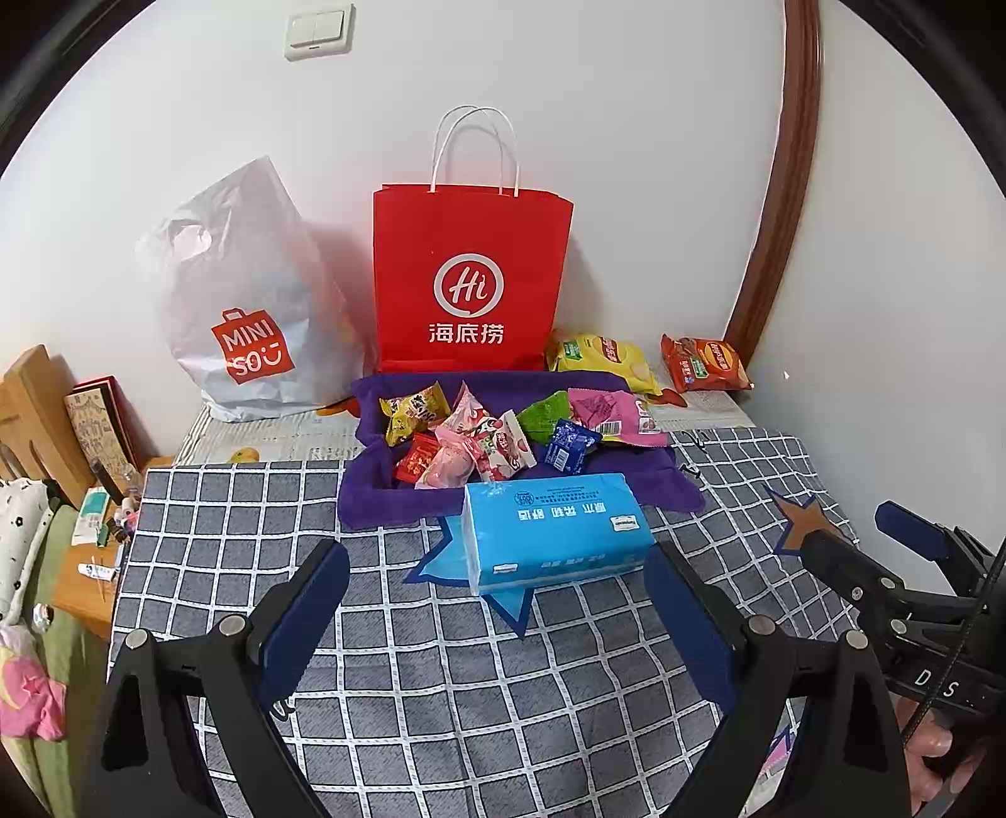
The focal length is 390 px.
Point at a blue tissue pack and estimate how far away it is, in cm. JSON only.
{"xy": [557, 529], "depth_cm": 30.5}
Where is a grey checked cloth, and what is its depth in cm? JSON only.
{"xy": [424, 711], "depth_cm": 22.6}
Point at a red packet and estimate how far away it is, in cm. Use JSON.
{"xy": [424, 447], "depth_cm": 40.4}
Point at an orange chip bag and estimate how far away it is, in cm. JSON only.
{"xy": [696, 362], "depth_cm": 62.4}
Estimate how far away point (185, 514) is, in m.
0.311
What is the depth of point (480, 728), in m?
0.221
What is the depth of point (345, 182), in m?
0.402
